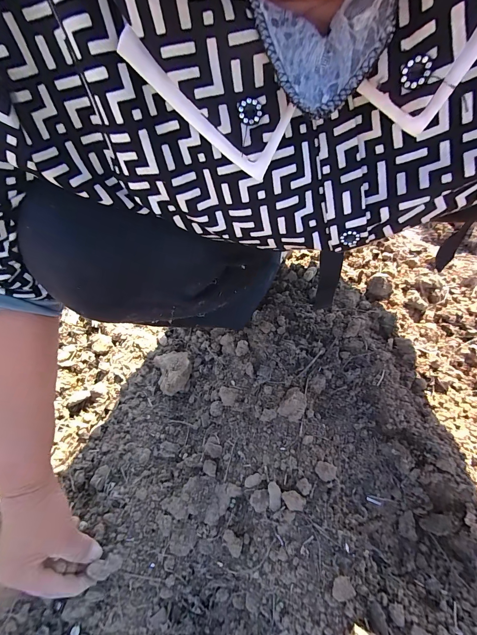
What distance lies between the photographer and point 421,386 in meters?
0.444

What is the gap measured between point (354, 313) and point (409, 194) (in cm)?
37.8

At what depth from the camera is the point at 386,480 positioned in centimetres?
38.9

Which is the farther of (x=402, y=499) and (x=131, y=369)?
(x=131, y=369)

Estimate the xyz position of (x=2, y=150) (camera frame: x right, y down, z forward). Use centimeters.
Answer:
(-12.4, -8.8, 15.7)

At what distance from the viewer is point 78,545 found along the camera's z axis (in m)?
0.326

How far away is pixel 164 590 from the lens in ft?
1.133

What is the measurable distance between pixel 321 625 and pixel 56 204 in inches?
17.05

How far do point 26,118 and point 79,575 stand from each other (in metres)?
0.421

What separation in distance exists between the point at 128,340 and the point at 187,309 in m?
0.336

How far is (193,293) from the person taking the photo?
0.839ft

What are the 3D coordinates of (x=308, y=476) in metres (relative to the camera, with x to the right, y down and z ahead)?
(0.088, 0.200, 0.373)

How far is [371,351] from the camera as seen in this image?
0.467 m

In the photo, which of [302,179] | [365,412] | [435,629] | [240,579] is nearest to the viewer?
[302,179]

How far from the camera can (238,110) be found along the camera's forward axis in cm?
14.9

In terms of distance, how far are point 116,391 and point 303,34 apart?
507 mm

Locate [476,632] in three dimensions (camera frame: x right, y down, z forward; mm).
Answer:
(224, 297, 281)

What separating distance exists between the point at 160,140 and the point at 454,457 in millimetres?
458

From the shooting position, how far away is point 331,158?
17.4 cm

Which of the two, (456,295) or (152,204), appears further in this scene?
(456,295)

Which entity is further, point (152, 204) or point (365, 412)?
point (365, 412)

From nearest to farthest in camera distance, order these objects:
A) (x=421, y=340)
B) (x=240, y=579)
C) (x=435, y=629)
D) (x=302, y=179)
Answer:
(x=302, y=179) → (x=435, y=629) → (x=240, y=579) → (x=421, y=340)

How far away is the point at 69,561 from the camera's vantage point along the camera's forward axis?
31.8 cm
